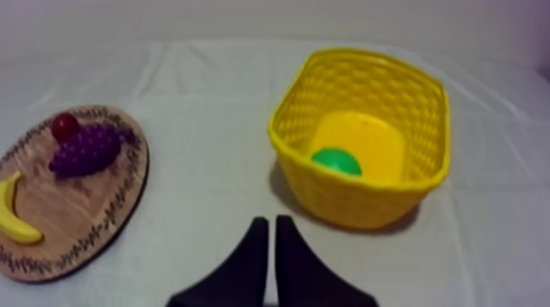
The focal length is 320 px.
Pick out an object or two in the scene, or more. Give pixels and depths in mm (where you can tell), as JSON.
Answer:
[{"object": "basket", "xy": [360, 204], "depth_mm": 286}, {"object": "pear", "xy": [335, 161]}]

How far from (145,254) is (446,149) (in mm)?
330

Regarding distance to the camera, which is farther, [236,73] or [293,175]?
[236,73]

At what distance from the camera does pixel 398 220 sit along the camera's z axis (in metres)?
0.344

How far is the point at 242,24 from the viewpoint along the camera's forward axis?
58.4 cm

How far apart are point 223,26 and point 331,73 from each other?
11.51 inches

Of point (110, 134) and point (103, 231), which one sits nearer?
point (103, 231)

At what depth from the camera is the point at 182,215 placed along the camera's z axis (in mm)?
341

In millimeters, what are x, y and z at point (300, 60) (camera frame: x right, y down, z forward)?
(30, -169, 553)

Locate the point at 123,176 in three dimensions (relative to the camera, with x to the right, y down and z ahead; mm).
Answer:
(-199, 28, 361)

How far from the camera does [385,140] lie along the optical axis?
0.426 metres

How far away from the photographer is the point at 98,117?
433mm

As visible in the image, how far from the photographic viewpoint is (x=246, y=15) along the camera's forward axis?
0.571 meters

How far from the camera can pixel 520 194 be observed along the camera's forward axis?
0.369 metres

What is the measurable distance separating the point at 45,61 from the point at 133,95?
0.345m

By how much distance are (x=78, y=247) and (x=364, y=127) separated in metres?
0.403

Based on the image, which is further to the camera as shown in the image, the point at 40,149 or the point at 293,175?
the point at 40,149

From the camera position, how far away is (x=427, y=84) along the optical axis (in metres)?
0.371
